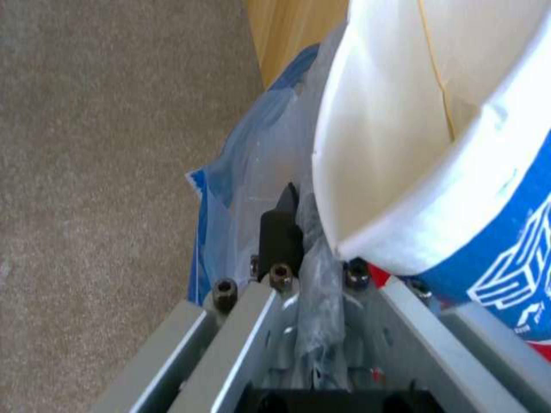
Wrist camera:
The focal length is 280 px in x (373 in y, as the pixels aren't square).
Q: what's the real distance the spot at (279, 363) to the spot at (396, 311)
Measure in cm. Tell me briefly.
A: Close to 4.1 cm.
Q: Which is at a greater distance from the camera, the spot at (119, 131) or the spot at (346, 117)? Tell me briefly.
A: The more distant is the spot at (119, 131).
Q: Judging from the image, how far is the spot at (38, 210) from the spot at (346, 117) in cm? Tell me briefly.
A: Best guess: 43.7 cm.
